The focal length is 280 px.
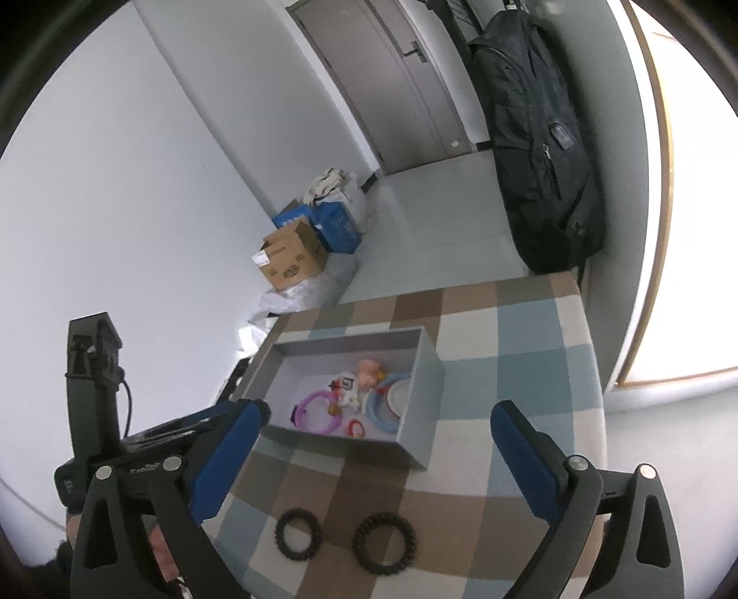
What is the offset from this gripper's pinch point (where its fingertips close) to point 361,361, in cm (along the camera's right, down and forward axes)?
(-1.6, 0.2, 13.9)

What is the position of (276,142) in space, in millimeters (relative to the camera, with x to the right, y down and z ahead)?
(-599, -1063, 1381)

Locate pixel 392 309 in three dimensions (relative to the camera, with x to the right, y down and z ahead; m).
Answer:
(0.019, -0.013, 0.359)

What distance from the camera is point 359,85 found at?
177.9 centimetres

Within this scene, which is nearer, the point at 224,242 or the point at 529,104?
the point at 529,104

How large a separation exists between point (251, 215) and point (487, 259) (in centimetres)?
109.6

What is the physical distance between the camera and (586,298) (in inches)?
20.23

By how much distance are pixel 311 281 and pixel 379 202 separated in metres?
1.04

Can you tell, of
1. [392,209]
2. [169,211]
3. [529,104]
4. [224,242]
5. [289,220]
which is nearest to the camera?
[529,104]

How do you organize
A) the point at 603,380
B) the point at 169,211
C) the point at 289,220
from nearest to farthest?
the point at 603,380
the point at 169,211
the point at 289,220

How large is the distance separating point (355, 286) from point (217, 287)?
61.5 cm

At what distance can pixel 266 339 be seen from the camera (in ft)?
1.45

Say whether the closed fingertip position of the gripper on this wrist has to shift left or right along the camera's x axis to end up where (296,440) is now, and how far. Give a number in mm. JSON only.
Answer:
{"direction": "left", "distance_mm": 72}

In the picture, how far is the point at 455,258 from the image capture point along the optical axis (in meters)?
1.10

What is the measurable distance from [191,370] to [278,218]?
853mm

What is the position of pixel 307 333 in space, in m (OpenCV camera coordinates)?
(-0.100, 0.020, 0.404)

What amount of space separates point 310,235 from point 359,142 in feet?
5.08

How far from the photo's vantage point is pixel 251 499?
0.24m

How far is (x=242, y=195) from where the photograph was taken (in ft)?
3.89

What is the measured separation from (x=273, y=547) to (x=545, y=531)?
8.99 inches

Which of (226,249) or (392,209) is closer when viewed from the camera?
(226,249)

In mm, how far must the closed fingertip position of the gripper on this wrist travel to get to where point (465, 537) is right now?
128

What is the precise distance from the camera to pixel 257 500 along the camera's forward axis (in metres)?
0.23

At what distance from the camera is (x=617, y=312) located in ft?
1.08

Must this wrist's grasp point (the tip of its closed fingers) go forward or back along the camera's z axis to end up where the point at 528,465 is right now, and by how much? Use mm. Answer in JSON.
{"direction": "back", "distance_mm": 58}

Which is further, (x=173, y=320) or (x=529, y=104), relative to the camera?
(x=173, y=320)

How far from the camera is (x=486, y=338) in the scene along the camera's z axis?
0.26 metres
